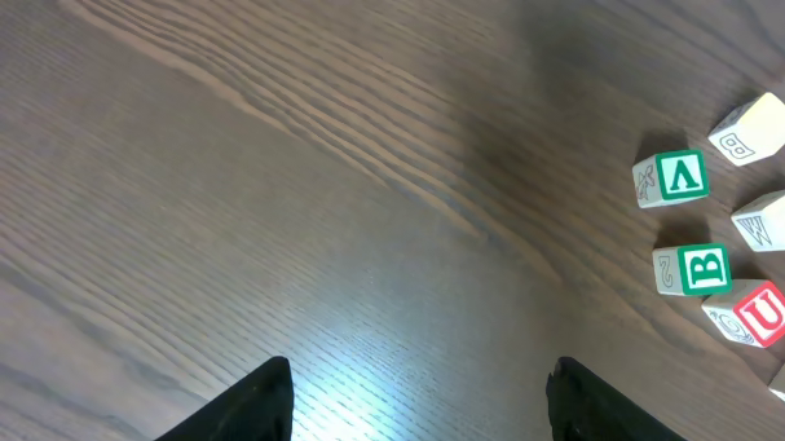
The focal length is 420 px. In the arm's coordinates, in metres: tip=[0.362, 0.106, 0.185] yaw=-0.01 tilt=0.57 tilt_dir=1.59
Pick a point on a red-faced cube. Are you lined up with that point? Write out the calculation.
Red-faced cube: at (752, 312)
Spot straight below the gripper: (419, 316)
Gap right in the picture ≈ 0.201 m
Gap up in the picture ≈ 0.008 m
Picture right, in the arm's axes = (cos(yaw), sin(yaw)) = (cos(-0.01), sin(-0.01)) = (1.000, -0.010)
Picture up, in the arm's axes = (-sin(yaw), cos(yaw)) = (0.010, 1.000)
Move = gap right · picture right + gap up · picture up = 0.201 · (1.000, -0.010) + 0.008 · (0.010, 1.000) = (0.201, 0.006) m
Target = tip + move = (0.362, 0.106) + (0.201, 0.006) = (0.563, 0.112) m
Length of the move = √(0.201² + 0.006²) = 0.201 m
Lined up (within 0.02 m)? 0.201 ≥ 0.02, so no
